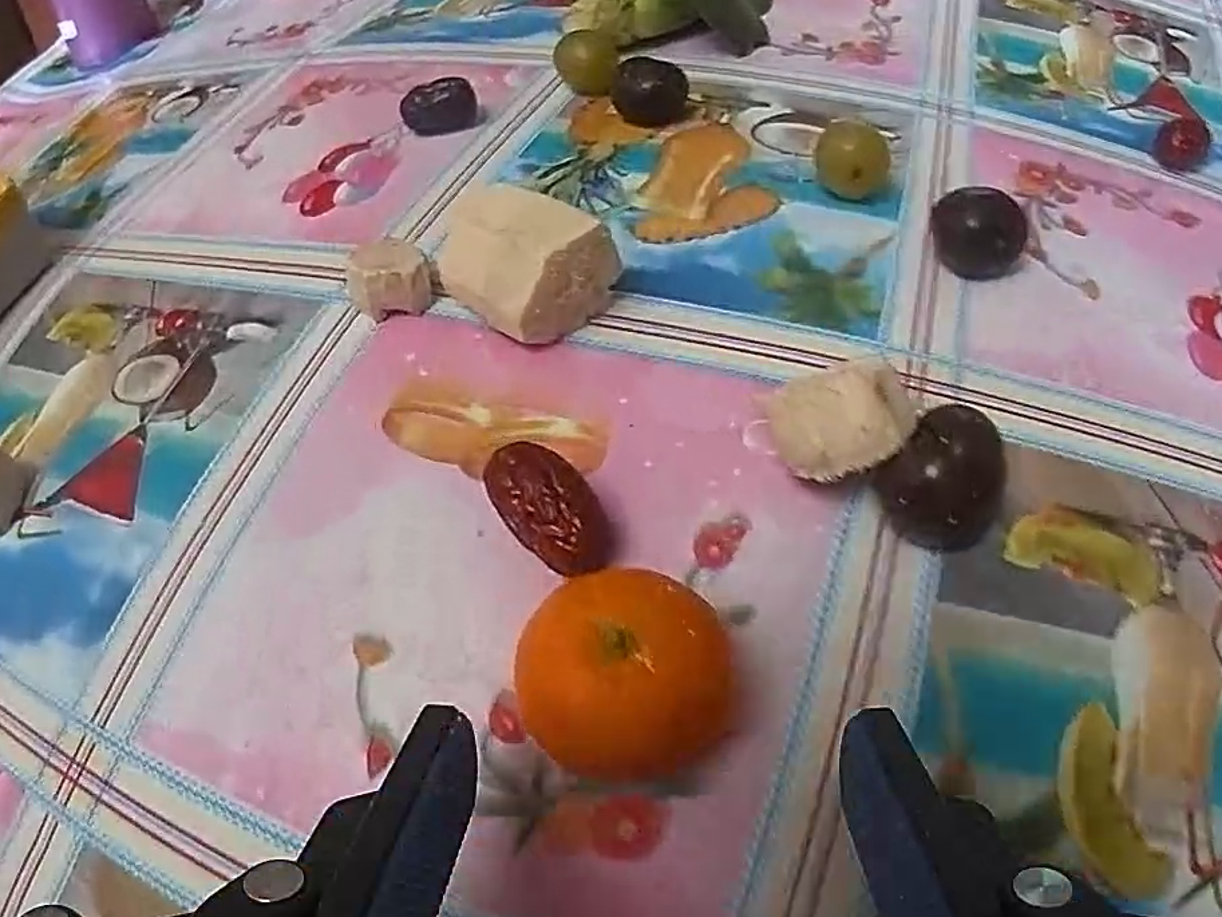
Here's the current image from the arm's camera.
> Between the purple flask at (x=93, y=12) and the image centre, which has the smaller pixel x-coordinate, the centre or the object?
the object
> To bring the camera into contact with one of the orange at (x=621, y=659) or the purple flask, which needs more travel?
the purple flask
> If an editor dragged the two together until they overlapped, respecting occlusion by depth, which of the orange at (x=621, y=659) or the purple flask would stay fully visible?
the orange
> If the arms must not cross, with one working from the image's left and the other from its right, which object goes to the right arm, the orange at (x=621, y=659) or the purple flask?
the orange
